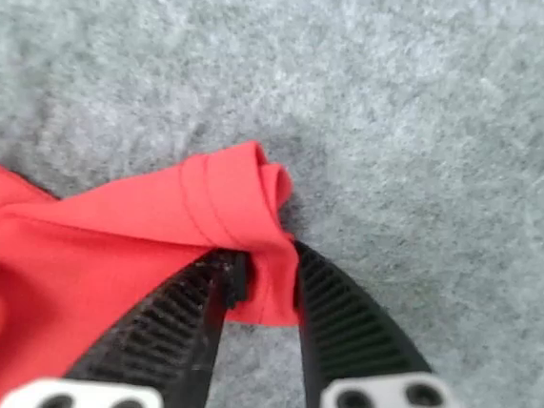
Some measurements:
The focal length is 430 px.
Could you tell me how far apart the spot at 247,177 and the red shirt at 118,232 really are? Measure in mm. It comes to 36 mm.
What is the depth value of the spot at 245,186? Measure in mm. It's roughly 106 mm from the lens.
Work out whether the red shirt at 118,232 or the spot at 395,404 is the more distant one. The red shirt at 118,232 sits farther back.
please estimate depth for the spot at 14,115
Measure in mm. Maybe 121 mm.
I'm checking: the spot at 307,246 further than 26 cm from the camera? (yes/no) no
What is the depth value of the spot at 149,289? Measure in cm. The spot at 149,289 sits about 12.3 cm away.
